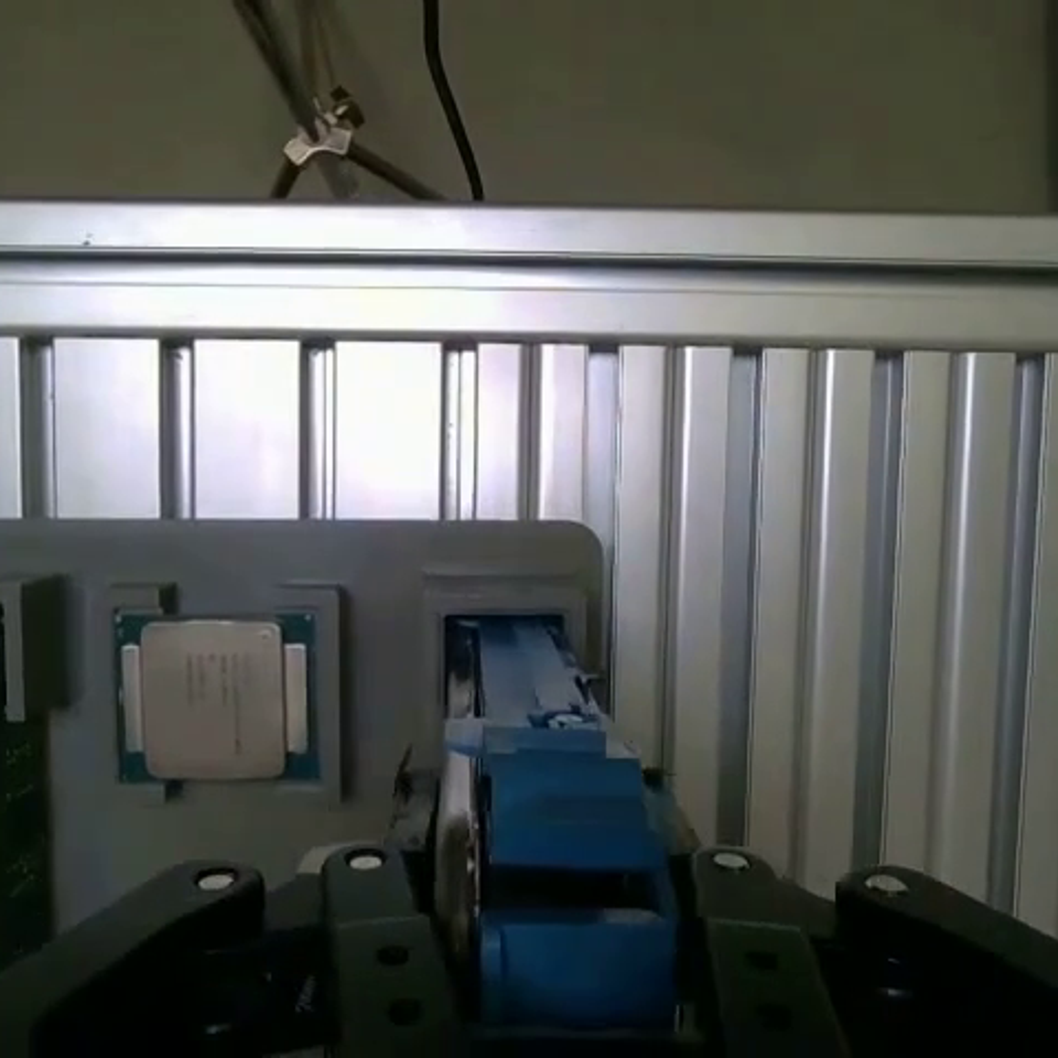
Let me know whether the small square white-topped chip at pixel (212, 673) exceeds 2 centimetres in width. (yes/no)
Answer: yes
